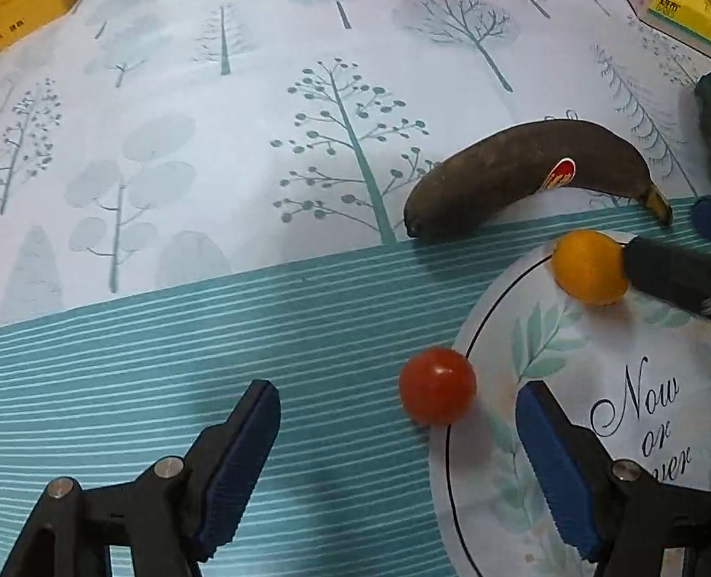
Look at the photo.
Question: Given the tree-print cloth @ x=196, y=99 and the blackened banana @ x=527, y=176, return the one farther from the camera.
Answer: tree-print cloth

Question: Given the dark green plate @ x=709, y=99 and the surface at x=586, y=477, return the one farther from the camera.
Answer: dark green plate @ x=709, y=99

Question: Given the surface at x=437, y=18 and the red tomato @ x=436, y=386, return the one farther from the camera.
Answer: surface at x=437, y=18

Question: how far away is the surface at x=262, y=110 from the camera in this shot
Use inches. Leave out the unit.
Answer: 7.8

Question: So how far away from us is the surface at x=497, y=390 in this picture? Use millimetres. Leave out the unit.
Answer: 148

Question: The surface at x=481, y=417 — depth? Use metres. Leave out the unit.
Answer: 0.145

